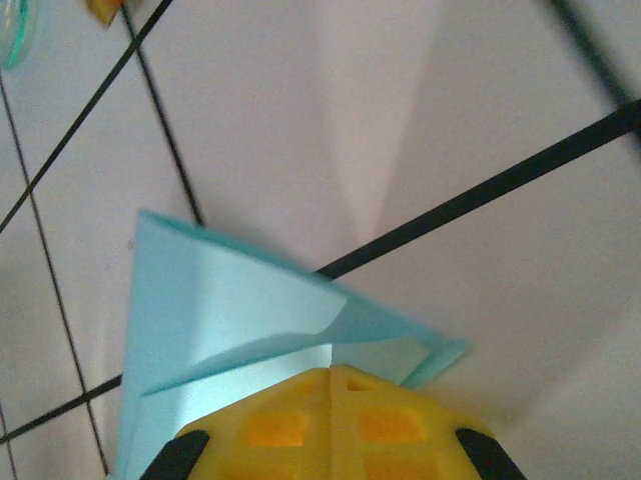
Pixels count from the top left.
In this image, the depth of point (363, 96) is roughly 88 millimeters.
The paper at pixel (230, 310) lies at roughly 106 millimeters from the camera.
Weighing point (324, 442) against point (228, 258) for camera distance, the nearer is point (324, 442).
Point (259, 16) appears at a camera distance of 103 millimeters.
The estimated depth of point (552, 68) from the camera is 68 millimeters.
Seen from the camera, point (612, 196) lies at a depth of 65 millimeters.
